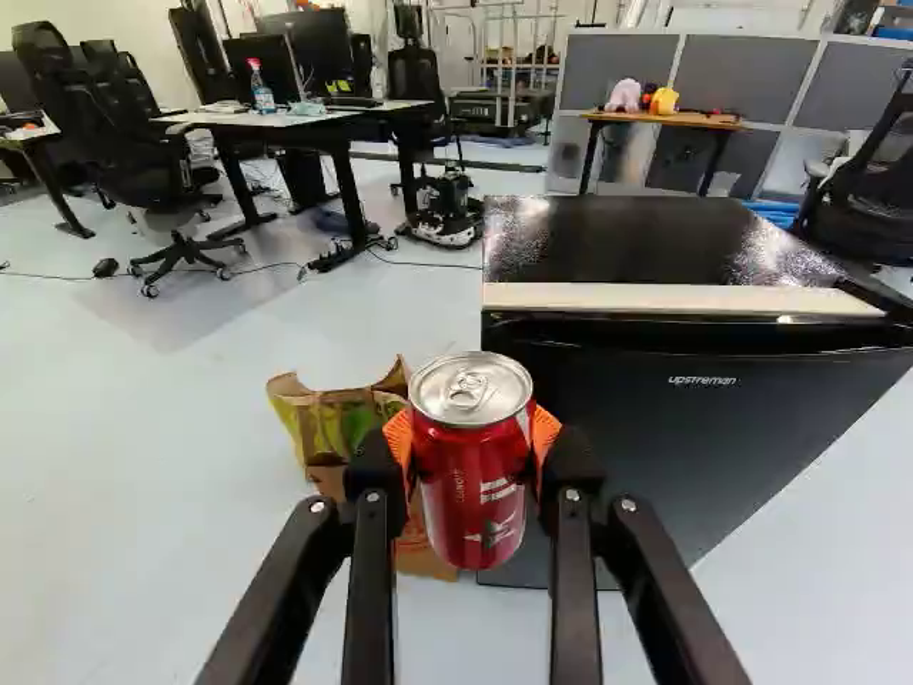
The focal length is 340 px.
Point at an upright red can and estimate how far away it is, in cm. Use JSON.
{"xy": [474, 480], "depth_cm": 14.4}
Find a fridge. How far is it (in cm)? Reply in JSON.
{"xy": [698, 414], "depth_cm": 39.6}
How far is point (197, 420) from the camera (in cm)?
124.8
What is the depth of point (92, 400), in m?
1.332
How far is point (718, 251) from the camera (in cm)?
46.0
